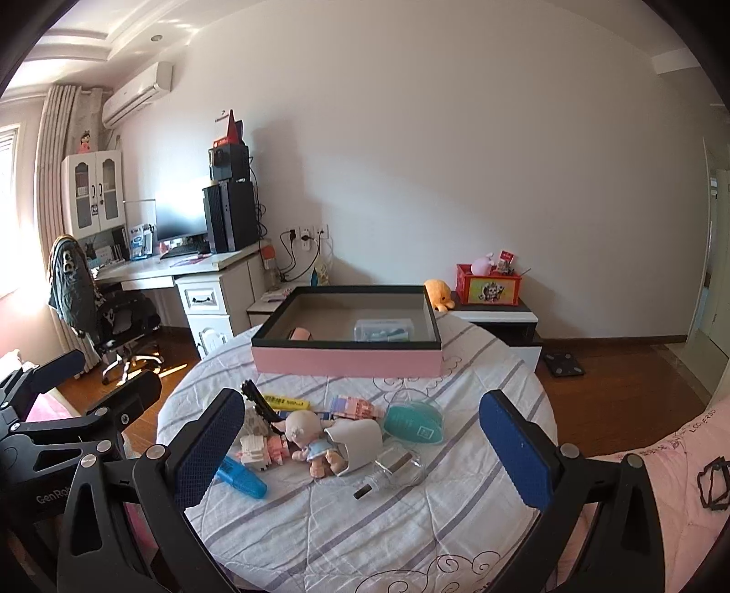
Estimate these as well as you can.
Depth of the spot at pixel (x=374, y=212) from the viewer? About 148.6 centimetres from the camera.
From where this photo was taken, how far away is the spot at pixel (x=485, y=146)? Estimated at 124.6 centimetres.
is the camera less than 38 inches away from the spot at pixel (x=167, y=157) Nope.
